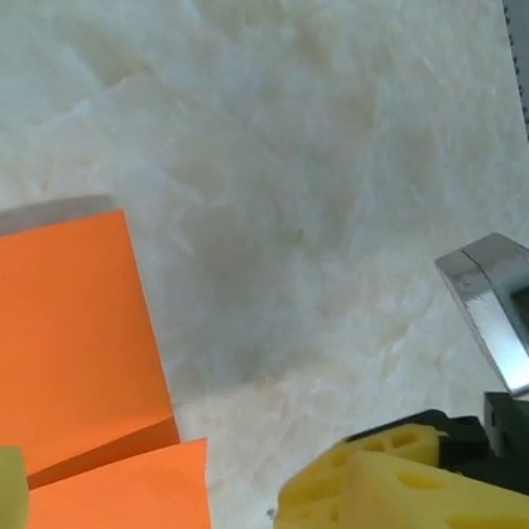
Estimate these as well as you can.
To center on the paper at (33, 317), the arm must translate left.
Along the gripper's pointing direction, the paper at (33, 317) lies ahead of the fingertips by 5.2 in.
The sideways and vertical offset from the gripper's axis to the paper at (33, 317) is 2.4 in left and 2.0 in down.
